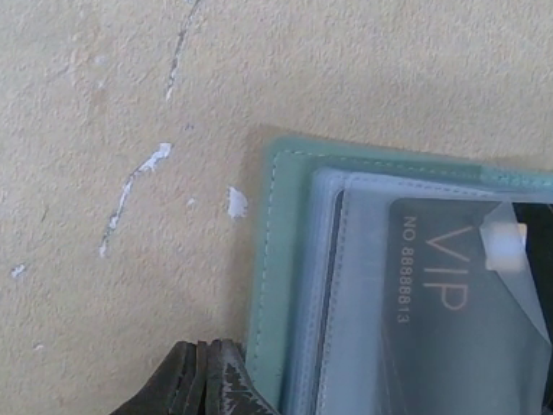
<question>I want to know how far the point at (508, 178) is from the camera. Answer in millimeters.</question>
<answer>Roughly 166 mm.</answer>
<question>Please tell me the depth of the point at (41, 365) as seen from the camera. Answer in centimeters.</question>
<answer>I'd estimate 14.1 cm.</answer>
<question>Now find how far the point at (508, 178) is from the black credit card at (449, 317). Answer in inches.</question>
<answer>That's roughly 1.7 in.</answer>
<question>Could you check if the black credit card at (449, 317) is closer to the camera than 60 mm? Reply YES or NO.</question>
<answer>NO</answer>
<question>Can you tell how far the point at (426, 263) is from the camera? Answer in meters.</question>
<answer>Roughly 0.146 m.</answer>
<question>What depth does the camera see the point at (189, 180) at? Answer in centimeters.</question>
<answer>Roughly 14.7 cm from the viewpoint.</answer>
